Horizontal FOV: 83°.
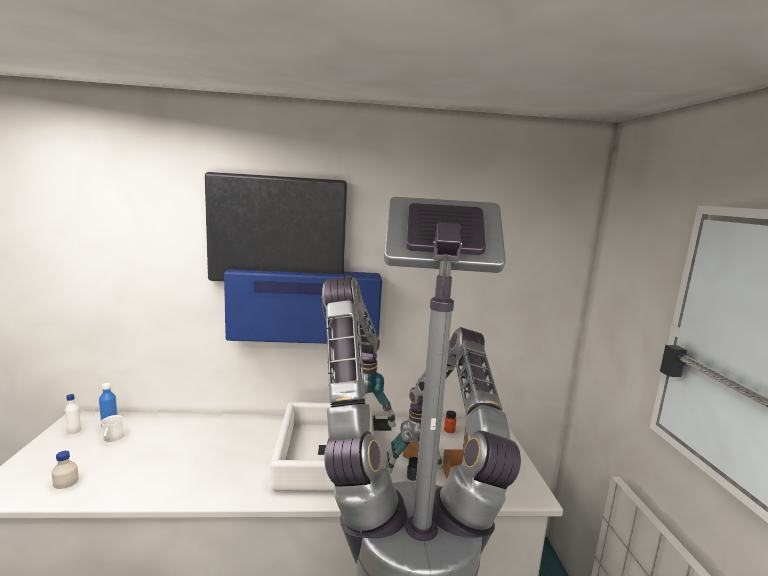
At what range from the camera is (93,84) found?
2070 millimetres

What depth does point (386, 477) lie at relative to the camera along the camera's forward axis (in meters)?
1.207

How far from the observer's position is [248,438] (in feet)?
7.463

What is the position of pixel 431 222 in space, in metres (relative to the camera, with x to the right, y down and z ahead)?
(0.120, -0.165, 1.100)

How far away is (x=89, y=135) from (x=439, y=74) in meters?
1.723

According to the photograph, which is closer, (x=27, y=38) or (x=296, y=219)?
(x=27, y=38)

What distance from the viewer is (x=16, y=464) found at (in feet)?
6.463

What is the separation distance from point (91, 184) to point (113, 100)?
423 mm

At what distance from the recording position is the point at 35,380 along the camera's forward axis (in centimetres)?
237.6

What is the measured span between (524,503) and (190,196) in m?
2.158

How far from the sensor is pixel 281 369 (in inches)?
97.09

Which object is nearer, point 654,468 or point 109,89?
point 654,468

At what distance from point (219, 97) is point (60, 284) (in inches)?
50.23

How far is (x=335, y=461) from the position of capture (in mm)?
1150

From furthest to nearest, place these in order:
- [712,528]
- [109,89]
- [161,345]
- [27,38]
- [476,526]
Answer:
1. [161,345]
2. [109,89]
3. [712,528]
4. [27,38]
5. [476,526]

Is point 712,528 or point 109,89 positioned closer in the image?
point 712,528

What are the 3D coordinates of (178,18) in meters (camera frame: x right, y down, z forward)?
(-0.546, -0.716, 1.158)

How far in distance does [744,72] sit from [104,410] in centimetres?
298.8

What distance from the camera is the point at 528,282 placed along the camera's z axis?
8.060 feet

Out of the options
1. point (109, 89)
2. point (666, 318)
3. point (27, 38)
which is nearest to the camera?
point (27, 38)

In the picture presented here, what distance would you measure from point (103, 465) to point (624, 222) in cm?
275.6

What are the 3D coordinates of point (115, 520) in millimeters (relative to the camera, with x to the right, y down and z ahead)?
(-1089, 943, 1768)

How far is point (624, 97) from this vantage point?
5.680 feet
